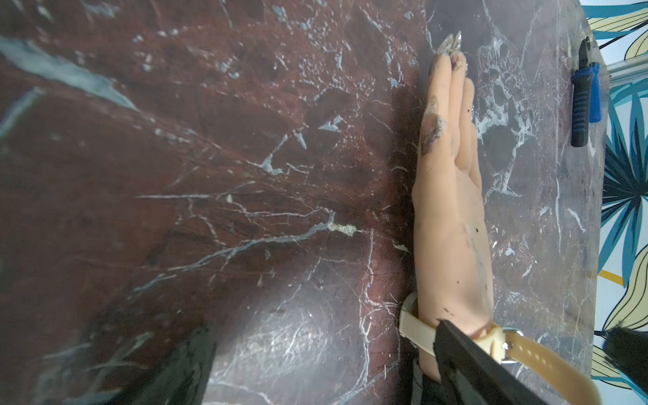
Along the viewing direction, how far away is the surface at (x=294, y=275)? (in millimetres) Its depth is about 118 mm.
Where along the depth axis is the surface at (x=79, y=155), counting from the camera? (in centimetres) About 7.6 cm.
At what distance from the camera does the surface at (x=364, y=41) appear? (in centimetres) 14.0 cm.
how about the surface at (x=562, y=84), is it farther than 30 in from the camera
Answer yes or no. no
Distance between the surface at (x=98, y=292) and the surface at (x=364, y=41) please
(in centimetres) Just about 17.2 cm.
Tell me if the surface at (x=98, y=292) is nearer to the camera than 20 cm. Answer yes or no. yes
